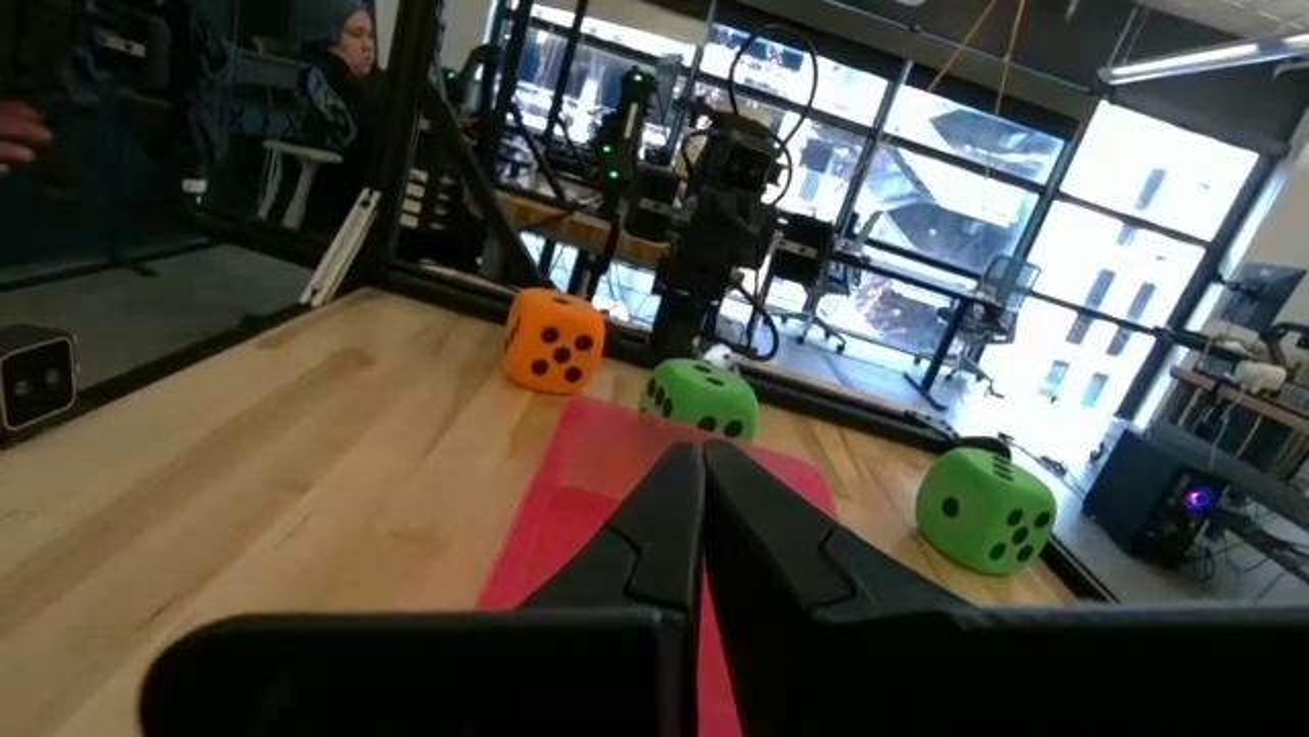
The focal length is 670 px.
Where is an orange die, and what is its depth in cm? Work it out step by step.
Location: (557, 324)
Edges: (508, 336), (601, 347)
Size in the image = √((601 − 508)² + (347 − 336)²) = 94 px
Actual size ≈ 8.7 cm
Distance from the camera = focal length × actual size ÷ size in the image = 670 × 8.7 ÷ 94 = 62.0 cm
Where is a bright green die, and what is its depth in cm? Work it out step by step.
Location: (984, 500)
Edges: (955, 561), (1013, 465)
Size in the image = √((1013 − 955)² + (561 − 465)²) = 112 px
Actual size ≈ 9.4 cm
Distance from the camera = focal length × actual size ÷ size in the image = 670 × 9.4 ÷ 112 = 56.2 cm
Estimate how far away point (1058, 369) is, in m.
4.482
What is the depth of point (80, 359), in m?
0.439
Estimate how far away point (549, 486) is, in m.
0.461
